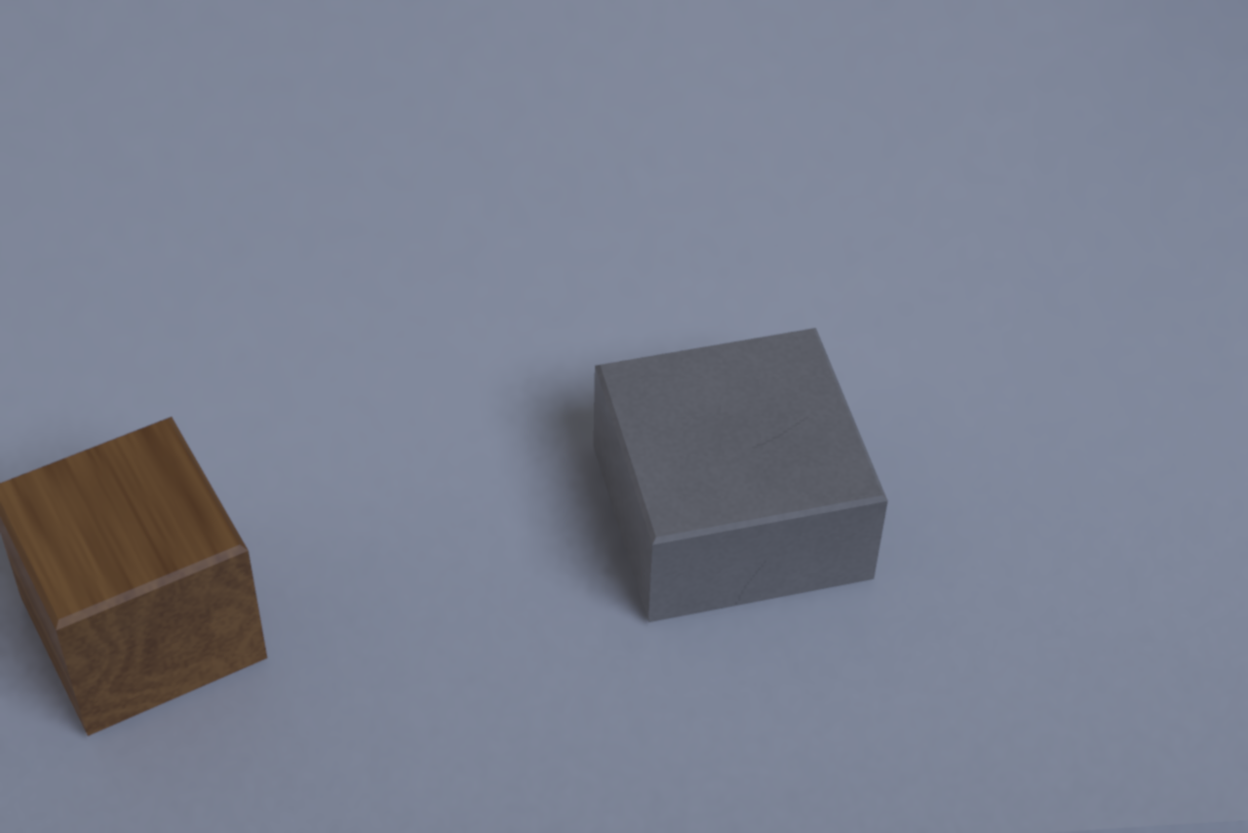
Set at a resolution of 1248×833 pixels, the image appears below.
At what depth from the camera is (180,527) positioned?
289mm

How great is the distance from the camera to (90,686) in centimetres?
29.1

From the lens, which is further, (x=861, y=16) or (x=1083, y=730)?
(x=861, y=16)

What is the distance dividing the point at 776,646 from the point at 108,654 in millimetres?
91

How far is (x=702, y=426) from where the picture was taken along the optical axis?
12.26 inches

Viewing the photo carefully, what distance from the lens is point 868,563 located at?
1.032ft

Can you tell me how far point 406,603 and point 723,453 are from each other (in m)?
0.050

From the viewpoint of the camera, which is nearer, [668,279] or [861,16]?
[668,279]

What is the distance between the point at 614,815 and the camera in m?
0.293

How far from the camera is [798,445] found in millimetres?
310

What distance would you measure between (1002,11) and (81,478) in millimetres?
197

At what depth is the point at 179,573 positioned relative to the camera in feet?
0.934

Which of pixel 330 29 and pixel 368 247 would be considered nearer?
pixel 368 247

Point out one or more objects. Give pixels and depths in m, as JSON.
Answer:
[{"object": "block", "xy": [736, 474], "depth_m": 0.306}]

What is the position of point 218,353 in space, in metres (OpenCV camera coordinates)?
(-0.063, -0.010, 0.345)

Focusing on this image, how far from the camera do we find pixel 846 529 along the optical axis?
1.007 feet

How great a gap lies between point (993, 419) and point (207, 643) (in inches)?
4.88

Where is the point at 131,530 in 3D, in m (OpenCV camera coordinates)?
(-0.064, 0.015, 0.289)
